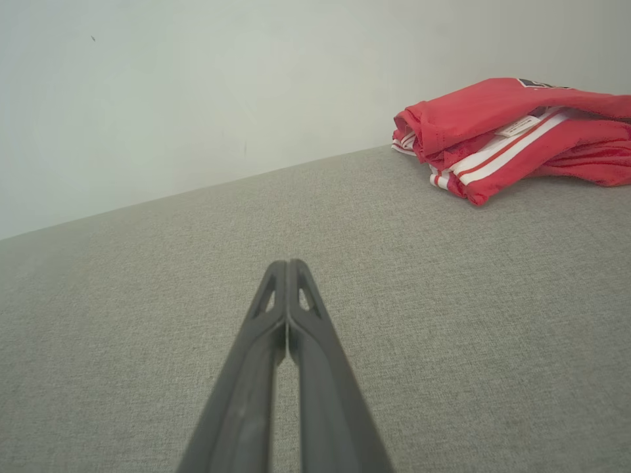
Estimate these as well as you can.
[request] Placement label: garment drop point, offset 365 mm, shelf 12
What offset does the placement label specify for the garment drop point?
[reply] The label specifies an offset of 365 mm.
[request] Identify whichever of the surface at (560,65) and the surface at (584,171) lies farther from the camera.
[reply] The surface at (560,65)
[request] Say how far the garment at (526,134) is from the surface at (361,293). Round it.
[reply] Approximately 8 in
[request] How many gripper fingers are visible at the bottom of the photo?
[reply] There are two gripper fingers visible.
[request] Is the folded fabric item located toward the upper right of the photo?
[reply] Yes, the folded fabric item is toward the upper right.
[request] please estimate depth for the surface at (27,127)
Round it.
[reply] Approximately 23 in
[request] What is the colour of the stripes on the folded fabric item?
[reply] White
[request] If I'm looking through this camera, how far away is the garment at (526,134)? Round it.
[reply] Approximately 11 in
